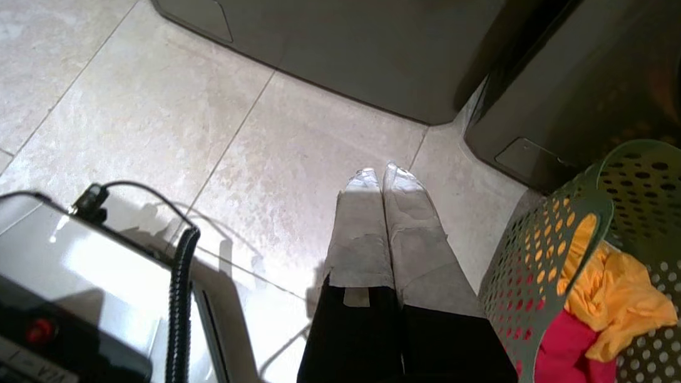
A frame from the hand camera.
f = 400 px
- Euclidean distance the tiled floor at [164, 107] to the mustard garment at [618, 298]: 33.5 inches
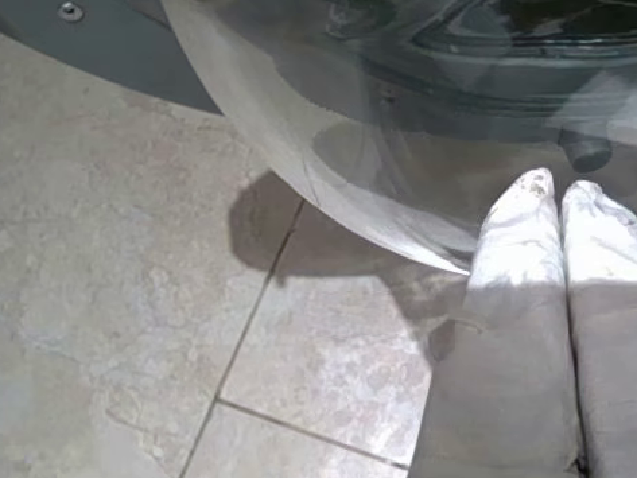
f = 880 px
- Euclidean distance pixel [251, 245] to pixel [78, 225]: 5.9 inches
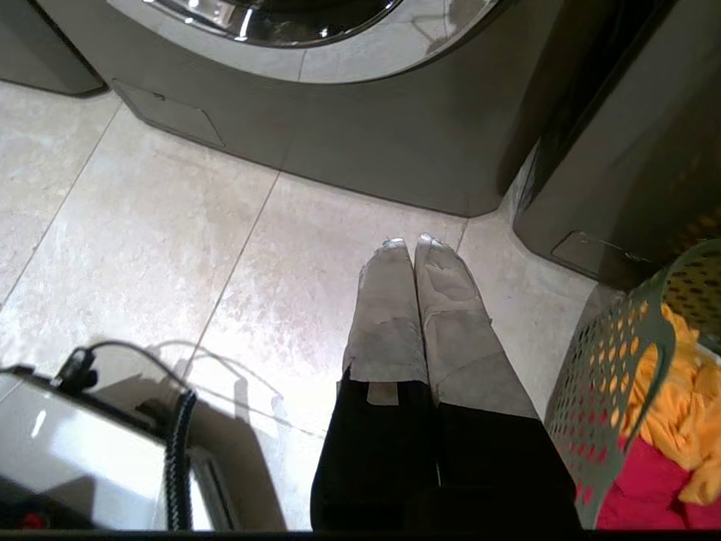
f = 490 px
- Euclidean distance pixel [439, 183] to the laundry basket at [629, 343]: 13.4 inches
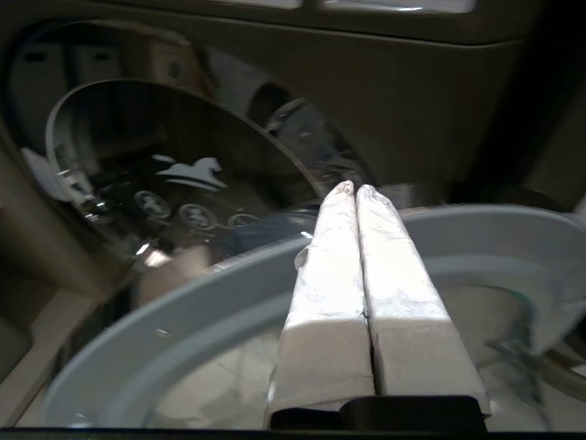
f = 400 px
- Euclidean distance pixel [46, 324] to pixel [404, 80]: 46.9 inches
